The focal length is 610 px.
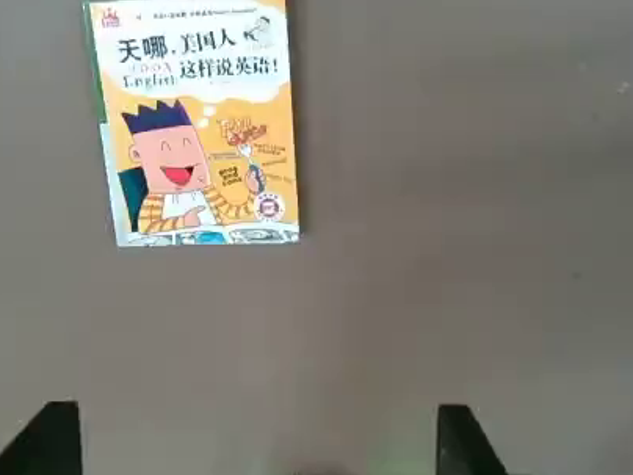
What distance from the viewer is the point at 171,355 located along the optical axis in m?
0.685

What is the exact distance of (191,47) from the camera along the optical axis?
0.545 metres

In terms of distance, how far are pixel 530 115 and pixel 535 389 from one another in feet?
1.023

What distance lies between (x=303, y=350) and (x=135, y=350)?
18.9cm

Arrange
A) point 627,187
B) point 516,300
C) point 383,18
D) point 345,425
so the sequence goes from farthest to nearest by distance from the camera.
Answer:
1. point 345,425
2. point 516,300
3. point 627,187
4. point 383,18

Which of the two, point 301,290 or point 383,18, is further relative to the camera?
point 301,290

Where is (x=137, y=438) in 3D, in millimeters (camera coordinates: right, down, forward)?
(-215, 240, 727)

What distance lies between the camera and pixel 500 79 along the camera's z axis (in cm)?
57.5

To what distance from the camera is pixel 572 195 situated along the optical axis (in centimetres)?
61.6

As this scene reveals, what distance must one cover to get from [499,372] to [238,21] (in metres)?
0.465

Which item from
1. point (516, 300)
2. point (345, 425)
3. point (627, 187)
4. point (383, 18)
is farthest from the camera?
point (345, 425)

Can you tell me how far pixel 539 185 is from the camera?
612 mm

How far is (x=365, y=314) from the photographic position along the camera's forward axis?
66.5 cm

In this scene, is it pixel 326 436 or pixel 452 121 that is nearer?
pixel 452 121

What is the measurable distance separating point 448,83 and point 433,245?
16.5cm

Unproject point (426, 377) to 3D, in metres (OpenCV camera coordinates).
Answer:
(0.124, 0.156, 0.693)

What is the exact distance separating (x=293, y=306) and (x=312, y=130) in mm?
192

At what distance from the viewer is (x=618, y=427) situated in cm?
71.5

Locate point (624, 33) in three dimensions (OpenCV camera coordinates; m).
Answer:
(0.283, -0.188, 0.560)

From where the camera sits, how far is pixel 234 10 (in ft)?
1.746

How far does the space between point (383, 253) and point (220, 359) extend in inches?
8.68

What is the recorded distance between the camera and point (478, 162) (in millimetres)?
604

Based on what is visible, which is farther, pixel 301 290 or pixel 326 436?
pixel 326 436
